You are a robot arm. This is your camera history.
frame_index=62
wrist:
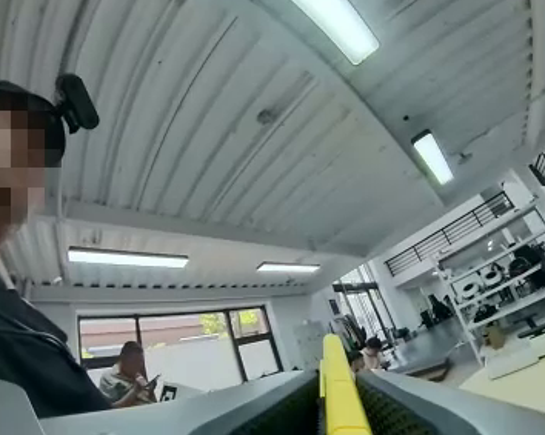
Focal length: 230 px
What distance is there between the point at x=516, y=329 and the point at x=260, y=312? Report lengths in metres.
5.24 m
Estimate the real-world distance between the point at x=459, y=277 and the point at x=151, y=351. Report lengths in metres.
5.25 m
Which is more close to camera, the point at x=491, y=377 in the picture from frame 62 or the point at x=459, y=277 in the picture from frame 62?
the point at x=491, y=377 in the picture from frame 62
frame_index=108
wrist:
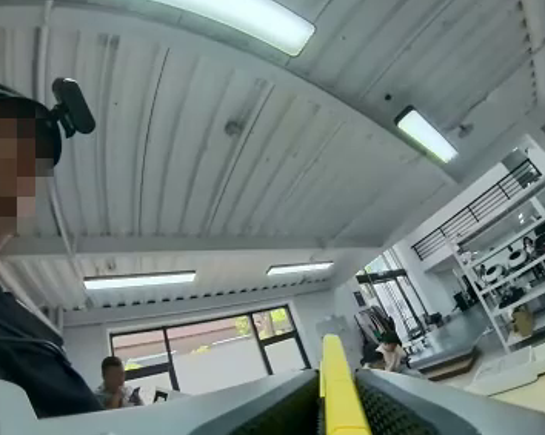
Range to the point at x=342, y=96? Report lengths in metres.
1.86 m
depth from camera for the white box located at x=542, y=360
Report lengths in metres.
0.39 m
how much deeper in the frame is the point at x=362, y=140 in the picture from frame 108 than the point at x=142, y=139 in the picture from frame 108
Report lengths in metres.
0.55 m
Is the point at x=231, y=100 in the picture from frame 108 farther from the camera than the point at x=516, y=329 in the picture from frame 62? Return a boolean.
false
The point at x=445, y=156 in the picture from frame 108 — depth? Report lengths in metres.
2.16 m
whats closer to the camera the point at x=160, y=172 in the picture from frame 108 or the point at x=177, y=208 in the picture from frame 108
the point at x=160, y=172 in the picture from frame 108
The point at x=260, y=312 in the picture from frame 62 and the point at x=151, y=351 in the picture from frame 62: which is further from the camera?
the point at x=260, y=312 in the picture from frame 62
